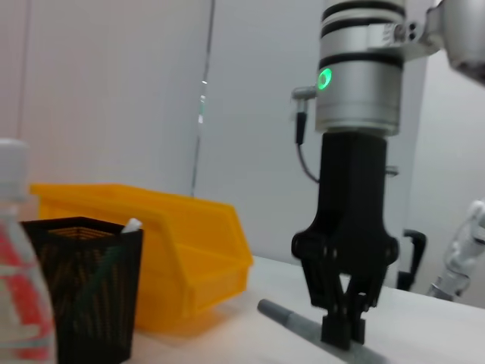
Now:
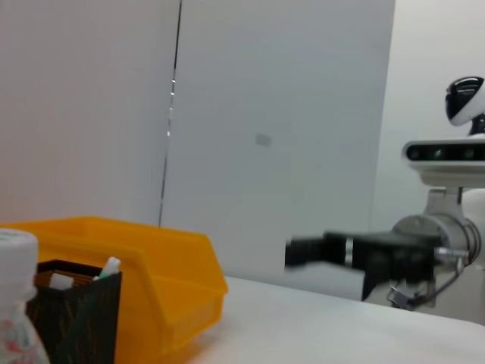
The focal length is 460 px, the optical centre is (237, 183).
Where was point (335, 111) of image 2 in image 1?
hidden
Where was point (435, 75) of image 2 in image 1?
out of view
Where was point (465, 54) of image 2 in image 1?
out of view
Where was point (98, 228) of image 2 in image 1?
[127, 197]
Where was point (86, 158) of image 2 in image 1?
[119, 129]
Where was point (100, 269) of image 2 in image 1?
[121, 227]
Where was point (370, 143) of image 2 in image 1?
[409, 123]
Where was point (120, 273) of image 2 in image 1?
[140, 231]
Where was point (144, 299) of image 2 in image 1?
[166, 261]
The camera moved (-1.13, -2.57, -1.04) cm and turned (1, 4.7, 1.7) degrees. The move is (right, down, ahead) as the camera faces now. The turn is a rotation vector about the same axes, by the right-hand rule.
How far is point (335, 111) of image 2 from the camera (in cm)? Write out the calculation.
In image 1: hidden, so can't triangulate
Depth by eye ~ 81.8 cm
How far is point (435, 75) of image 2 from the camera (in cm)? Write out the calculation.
In image 1: out of view, so can't triangulate
Depth by eye ~ 225.0 cm
